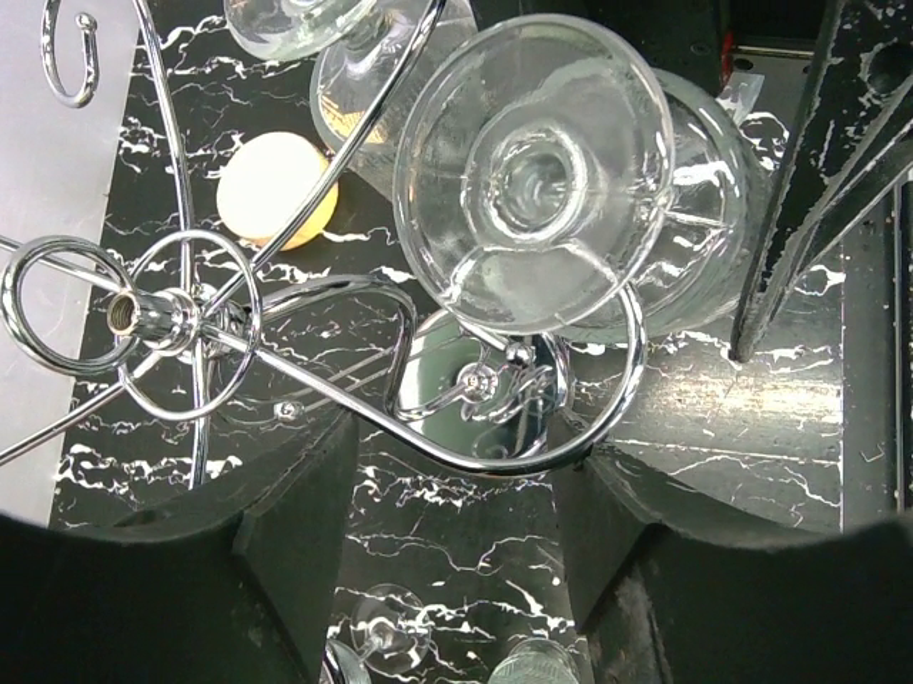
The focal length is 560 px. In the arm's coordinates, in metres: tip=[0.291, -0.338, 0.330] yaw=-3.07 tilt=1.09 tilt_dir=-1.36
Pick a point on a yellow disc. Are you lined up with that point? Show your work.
Yellow disc: pixel (271, 174)
Where the gripper would land if it went straight down: (552, 448)
Offset right in the image ~ -0.244 m
Offset up in the image ~ 0.244 m
Image right, in the arm's axes = (cos(yaw), sin(yaw)) = (cos(-3.07), sin(-3.07)) = (-0.997, -0.072)
Image up, in the arm's axes = (-sin(yaw), cos(yaw)) = (0.072, -0.997)
Move = offset right * image right + offset up * image up = -0.244 * (-0.997, -0.072) + 0.244 * (0.072, -0.997) = (0.261, -0.226) m
Target = tip + move = (0.291, -0.338) + (0.261, -0.226) = (0.552, -0.564) m
Length of the move = sqrt(0.261**2 + (-0.226)**2) = 0.345 m
Lined up (within 0.02 m)? 0.345 >= 0.02, so no
